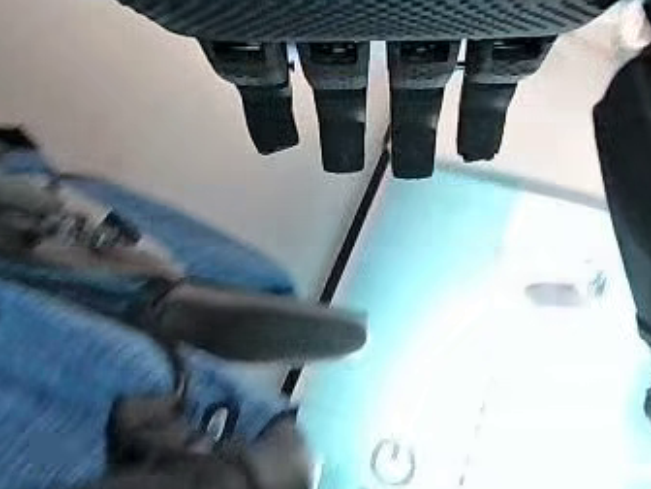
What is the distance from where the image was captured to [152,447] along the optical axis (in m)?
0.15

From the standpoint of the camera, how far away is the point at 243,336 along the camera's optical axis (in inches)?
10.18

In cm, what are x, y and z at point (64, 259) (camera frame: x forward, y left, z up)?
(23.0, 9.5, -0.5)

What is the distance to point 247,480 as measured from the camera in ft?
0.37

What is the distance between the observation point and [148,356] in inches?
8.35

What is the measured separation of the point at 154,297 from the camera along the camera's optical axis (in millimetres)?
226

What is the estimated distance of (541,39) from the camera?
0.10 meters

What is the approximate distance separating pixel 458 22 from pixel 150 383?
0.17 m

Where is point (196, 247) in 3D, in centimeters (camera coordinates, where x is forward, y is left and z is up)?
(37.5, 7.8, -0.2)

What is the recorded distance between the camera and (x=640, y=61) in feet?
0.22

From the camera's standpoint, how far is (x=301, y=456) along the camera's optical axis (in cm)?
13.8

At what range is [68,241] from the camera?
0.760 feet

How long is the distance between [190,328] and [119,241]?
0.04 metres

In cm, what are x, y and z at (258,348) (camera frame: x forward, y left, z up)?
(27.1, 2.9, -4.7)

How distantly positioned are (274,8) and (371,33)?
0.60 inches
